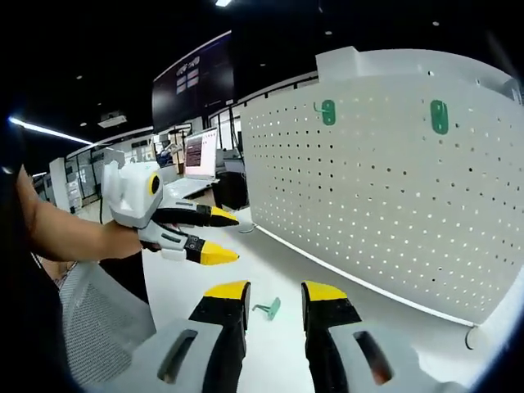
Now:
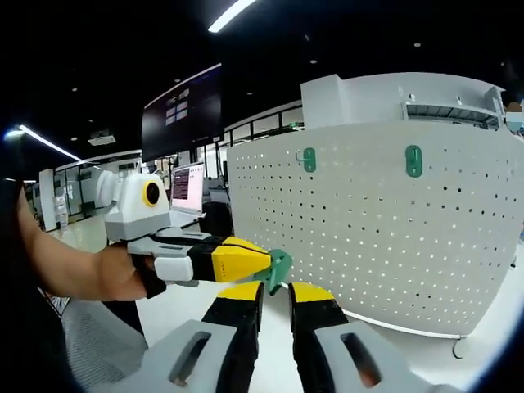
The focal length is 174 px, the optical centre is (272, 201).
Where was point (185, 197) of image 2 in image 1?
[198, 164]
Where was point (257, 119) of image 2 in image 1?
[272, 90]
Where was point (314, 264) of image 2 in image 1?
[332, 227]
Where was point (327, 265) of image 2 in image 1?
[347, 228]
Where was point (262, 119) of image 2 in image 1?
[277, 90]
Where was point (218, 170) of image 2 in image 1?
[232, 141]
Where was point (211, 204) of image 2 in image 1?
[226, 174]
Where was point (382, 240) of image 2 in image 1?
[406, 201]
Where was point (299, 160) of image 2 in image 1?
[317, 112]
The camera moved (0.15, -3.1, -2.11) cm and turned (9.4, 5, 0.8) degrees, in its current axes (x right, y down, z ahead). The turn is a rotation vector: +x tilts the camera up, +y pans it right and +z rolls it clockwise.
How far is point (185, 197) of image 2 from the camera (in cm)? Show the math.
In image 1: (198, 164)
Lens distortion: too large to triangulate
Depth ≈ 80.7 cm
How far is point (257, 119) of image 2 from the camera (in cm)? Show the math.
In image 1: (272, 90)
Lens distortion: too large to triangulate
Depth ≈ 435.7 cm
